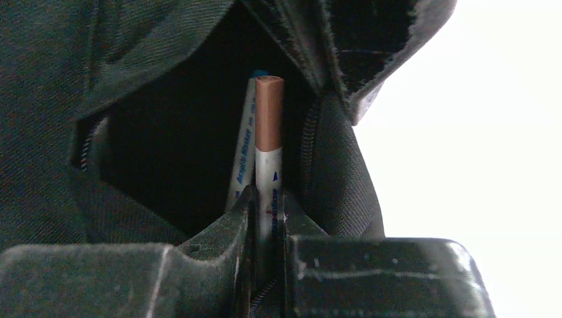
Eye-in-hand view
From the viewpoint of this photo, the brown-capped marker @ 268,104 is 11.9 cm away.
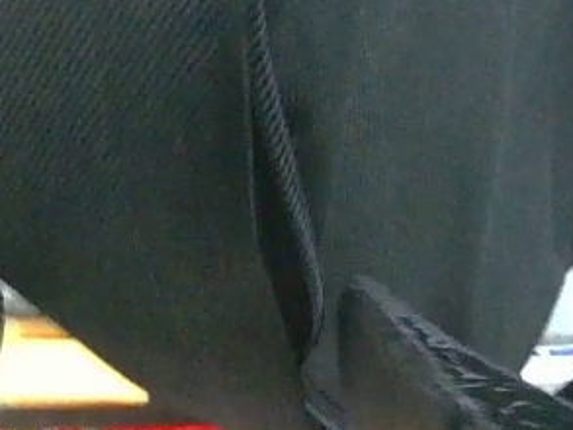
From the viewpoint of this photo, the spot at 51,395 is 21.9 cm away.
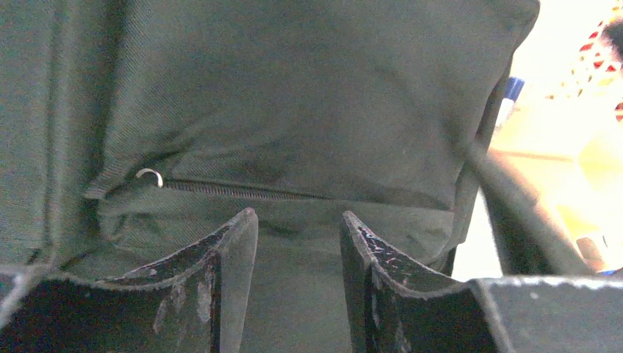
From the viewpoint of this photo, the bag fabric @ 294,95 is 17.4 cm away.
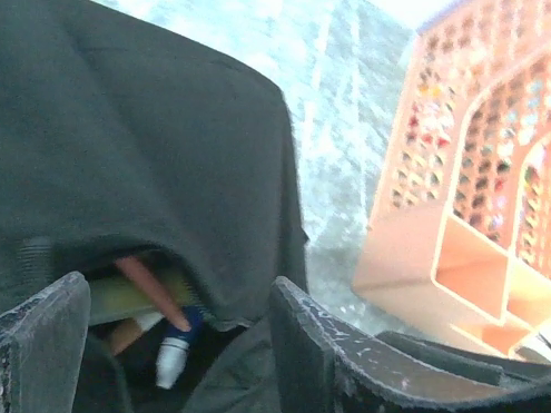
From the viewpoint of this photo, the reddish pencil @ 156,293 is 24.6 cm away.
